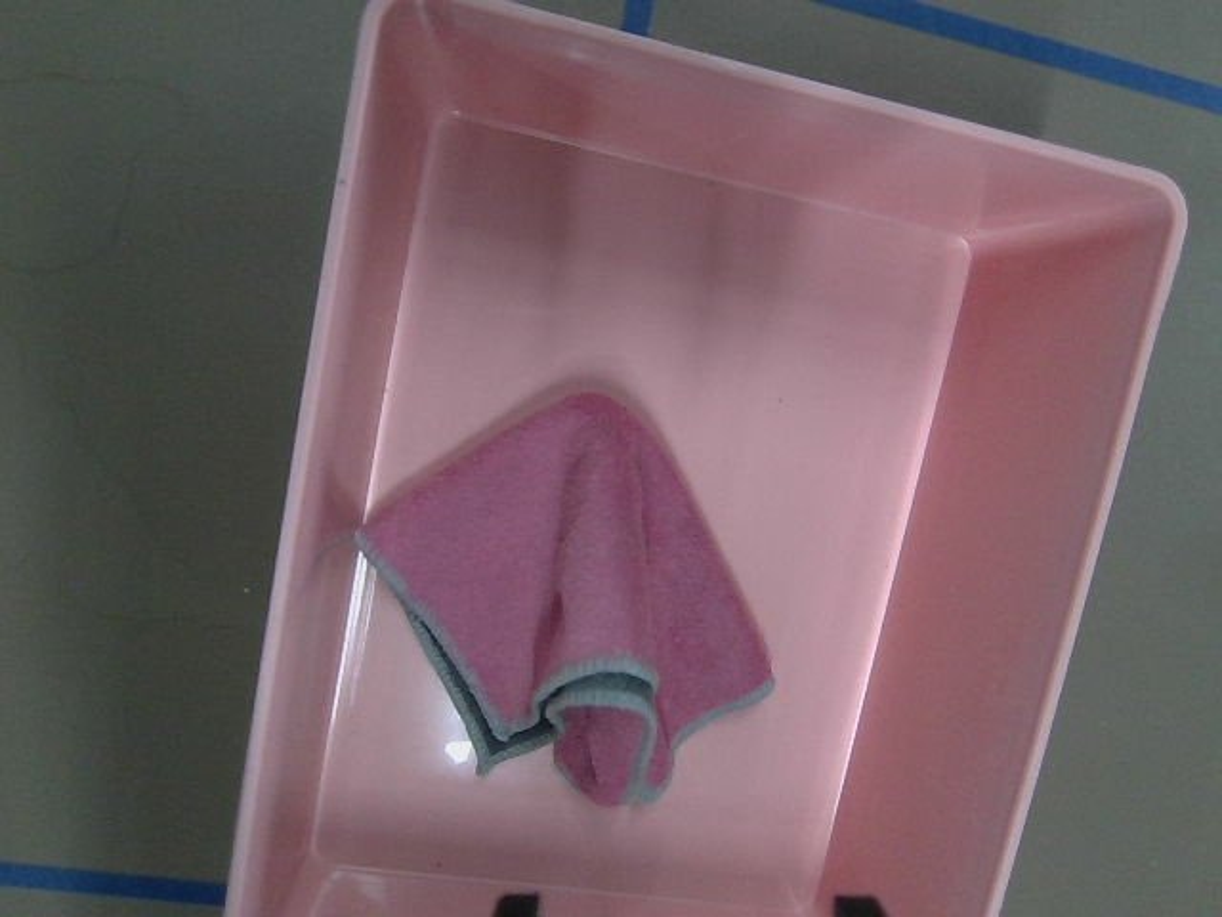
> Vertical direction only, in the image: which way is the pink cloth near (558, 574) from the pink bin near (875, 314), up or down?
down
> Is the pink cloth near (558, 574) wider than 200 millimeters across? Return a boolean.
false
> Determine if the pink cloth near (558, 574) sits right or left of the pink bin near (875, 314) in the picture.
left
